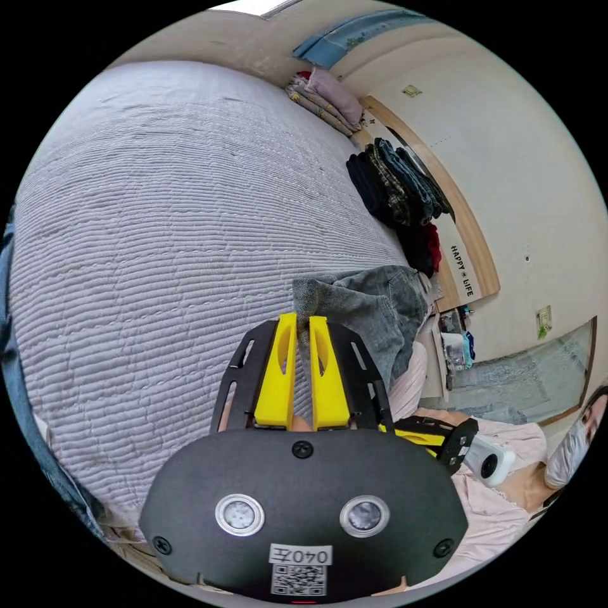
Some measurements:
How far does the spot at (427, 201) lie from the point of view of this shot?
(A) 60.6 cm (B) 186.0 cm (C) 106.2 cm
(A) 60.6 cm
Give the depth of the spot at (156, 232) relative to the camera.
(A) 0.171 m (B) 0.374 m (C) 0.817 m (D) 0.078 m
(A) 0.171 m
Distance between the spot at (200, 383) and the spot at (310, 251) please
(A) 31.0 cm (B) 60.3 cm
(A) 31.0 cm
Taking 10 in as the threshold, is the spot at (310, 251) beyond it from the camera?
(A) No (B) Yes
(B) Yes
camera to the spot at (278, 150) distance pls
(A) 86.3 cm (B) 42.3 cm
(B) 42.3 cm
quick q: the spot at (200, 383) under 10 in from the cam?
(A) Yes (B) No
(A) Yes
